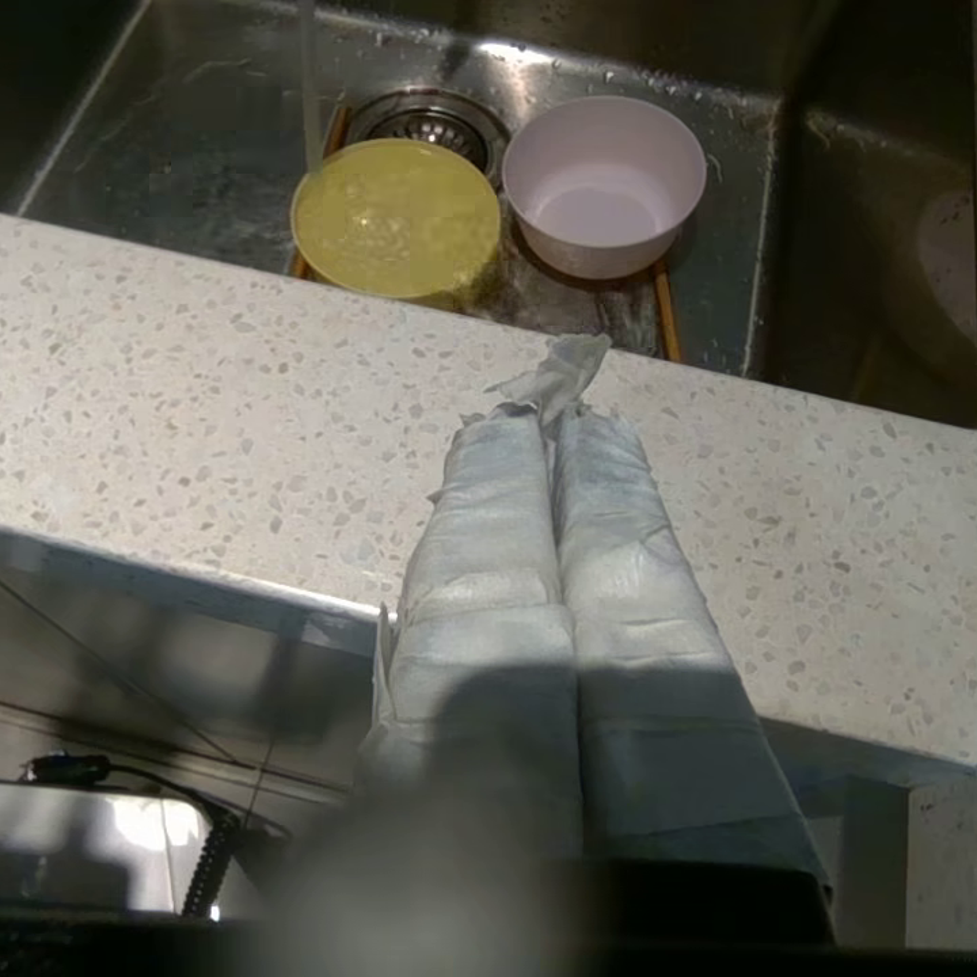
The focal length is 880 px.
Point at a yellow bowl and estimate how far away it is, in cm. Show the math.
Position in the image: (395, 212)
Edge pixels: (294, 200), (498, 235)
Size in the image = √((498 − 294)² + (235 − 200)²) = 207 px
Real size ≈ 12.2 cm
Distance = focal length × real size ÷ size in the image = 880 × 12.2 ÷ 207 = 51.9 cm
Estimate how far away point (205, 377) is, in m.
0.255
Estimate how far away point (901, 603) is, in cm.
23.6
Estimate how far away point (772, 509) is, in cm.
24.7
